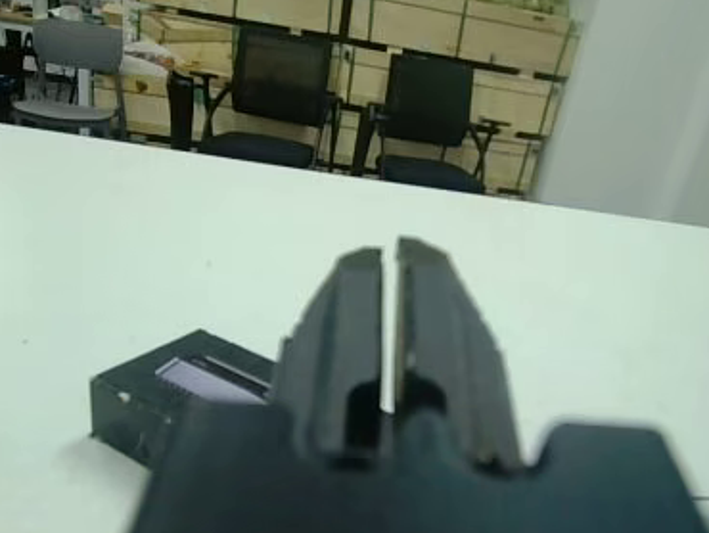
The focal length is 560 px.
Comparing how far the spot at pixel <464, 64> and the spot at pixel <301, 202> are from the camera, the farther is the spot at pixel <464, 64>.
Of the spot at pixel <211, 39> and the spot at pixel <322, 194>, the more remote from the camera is the spot at pixel <211, 39>.
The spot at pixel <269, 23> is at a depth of 274cm.
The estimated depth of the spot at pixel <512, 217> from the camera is 59cm.
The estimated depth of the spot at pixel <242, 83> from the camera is 251cm.
